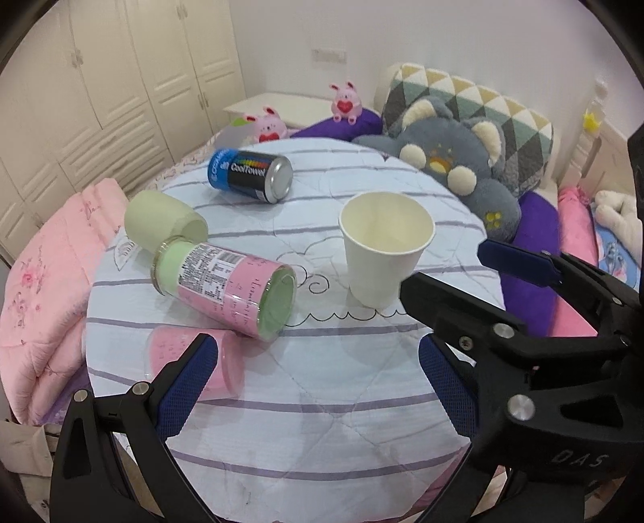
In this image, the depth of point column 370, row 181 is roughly 34 centimetres.
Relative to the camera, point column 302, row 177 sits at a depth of 35 centimetres.
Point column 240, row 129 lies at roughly 111 centimetres from the camera.
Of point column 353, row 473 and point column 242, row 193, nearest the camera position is point column 353, row 473.
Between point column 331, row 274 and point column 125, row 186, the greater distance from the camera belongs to point column 125, row 186.
